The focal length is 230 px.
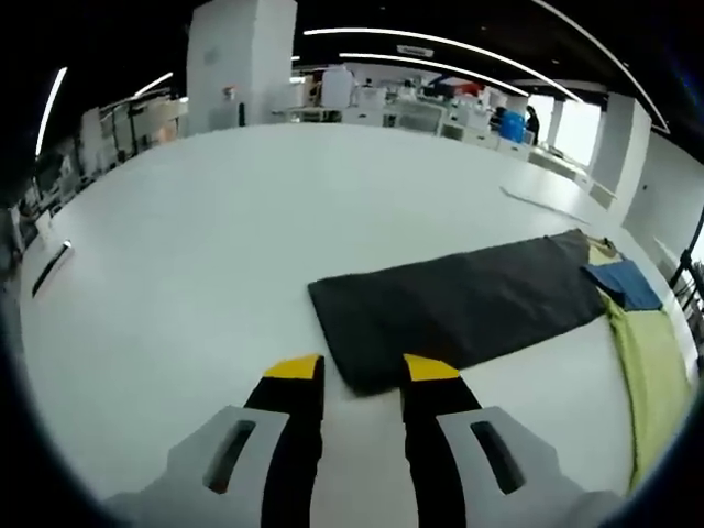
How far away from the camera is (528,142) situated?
8.098 feet

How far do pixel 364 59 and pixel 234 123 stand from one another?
4659 mm

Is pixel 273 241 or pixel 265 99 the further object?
pixel 265 99

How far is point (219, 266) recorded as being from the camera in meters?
0.198

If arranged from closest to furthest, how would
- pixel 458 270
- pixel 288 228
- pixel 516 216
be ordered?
pixel 458 270
pixel 288 228
pixel 516 216

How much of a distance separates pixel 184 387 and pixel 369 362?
0.126 m

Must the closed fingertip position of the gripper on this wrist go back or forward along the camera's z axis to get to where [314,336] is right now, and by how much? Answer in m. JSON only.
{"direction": "forward", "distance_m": 0.027}

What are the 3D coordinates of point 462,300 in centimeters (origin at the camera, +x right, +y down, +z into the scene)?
(7.7, 3.1, 16.6)

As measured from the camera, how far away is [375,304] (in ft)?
0.535

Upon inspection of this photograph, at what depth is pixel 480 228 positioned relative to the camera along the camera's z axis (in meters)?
0.270

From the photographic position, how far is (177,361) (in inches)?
4.56

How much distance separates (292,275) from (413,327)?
0.109 metres

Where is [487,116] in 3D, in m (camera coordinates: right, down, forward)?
(1.239, -1.416, 1.734)

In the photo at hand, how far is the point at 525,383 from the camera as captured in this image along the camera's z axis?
118mm

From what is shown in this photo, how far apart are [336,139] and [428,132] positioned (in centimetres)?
170.4

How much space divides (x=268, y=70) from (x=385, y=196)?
9.239 ft

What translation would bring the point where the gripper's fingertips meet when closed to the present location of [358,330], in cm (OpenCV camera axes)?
(0.0, -0.5, 2.3)

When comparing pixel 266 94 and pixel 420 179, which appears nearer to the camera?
pixel 420 179

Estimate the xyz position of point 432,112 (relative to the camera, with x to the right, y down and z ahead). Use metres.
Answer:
(0.653, -1.356, 1.776)

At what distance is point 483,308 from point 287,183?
0.324m

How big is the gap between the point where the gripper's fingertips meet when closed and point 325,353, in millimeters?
28

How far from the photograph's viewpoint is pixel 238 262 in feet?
0.671

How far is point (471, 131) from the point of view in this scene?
6.018 feet

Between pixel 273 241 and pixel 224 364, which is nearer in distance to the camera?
pixel 224 364

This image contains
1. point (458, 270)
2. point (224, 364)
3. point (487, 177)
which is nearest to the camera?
point (224, 364)

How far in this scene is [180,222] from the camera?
0.256 m

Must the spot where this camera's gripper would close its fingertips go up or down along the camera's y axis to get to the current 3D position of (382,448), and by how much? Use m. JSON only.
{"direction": "down", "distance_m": 0.049}
